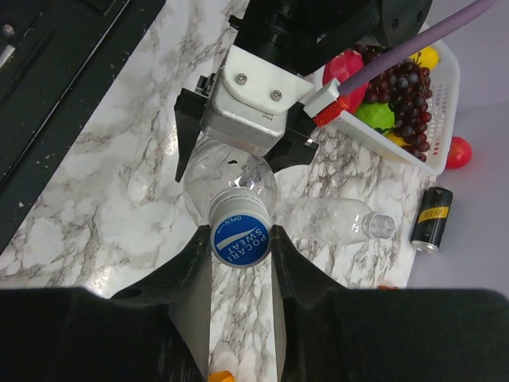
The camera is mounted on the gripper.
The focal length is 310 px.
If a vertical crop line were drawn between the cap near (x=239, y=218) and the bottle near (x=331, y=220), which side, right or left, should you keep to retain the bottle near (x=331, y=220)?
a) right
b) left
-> a) right
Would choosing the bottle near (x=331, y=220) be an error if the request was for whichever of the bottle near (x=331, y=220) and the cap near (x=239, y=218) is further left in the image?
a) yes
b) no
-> a) yes
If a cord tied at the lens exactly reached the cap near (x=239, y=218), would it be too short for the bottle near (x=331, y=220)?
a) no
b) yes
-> b) yes
